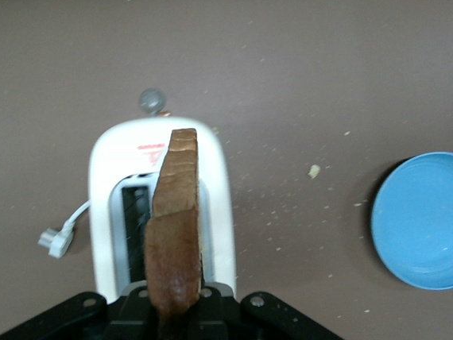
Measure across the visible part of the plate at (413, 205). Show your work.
Physical size ≈ 18.1 cm
Edge pixels: (412, 158), (412, 284)
Size in pixels = 284 − 158 = 126 px
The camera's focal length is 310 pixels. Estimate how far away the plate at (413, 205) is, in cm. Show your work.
Distance = focal length × physical size ÷ size in pixels = 310 × 18.1 ÷ 126 = 44.5 cm
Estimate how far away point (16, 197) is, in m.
0.42
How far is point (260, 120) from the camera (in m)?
0.44
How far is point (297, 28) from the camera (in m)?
0.45
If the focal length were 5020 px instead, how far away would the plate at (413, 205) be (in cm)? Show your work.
Distance = focal length × physical size ÷ size in pixels = 5020 × 18.1 ÷ 126 = 721.1 cm
